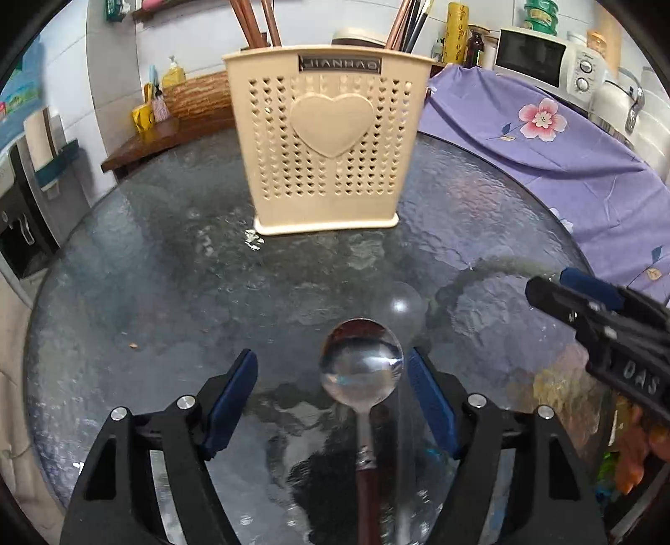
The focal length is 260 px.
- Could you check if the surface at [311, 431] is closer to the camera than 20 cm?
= Yep
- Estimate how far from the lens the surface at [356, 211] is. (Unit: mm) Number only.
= 219
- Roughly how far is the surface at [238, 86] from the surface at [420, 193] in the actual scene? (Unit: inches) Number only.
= 9.3
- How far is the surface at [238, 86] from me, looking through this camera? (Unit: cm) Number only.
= 11.9
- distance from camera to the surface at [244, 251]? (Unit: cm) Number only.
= 21.1
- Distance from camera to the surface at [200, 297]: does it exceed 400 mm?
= Nope
